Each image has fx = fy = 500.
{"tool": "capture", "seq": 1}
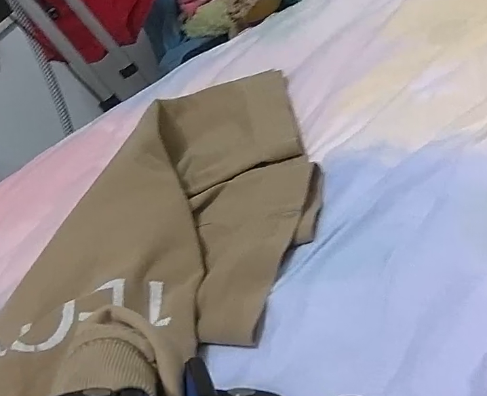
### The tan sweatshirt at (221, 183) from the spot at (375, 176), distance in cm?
11.2cm

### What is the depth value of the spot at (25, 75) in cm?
162.2cm

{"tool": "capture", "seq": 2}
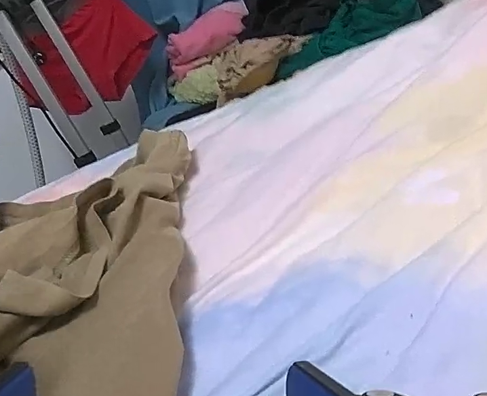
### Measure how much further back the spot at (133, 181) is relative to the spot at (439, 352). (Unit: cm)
20.1cm

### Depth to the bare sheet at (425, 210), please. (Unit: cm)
29.3cm

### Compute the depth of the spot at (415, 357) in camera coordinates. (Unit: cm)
21.0cm

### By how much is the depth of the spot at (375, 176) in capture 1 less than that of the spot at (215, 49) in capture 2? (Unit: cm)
100.1cm

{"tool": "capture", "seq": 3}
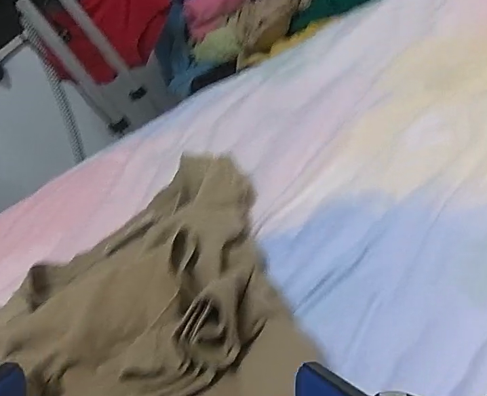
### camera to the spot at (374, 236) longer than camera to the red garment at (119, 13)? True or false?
False

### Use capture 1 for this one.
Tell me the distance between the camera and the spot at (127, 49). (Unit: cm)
132.4cm

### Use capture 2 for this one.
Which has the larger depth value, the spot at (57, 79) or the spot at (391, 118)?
The spot at (57, 79)

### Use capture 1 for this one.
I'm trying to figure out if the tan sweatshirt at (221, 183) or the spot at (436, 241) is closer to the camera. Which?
The spot at (436, 241)

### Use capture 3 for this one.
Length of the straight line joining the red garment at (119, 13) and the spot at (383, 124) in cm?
104.2cm

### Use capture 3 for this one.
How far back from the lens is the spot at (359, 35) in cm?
55.5cm

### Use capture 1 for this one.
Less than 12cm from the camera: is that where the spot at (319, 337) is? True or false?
False

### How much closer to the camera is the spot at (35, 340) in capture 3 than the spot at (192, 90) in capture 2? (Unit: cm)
96.5cm

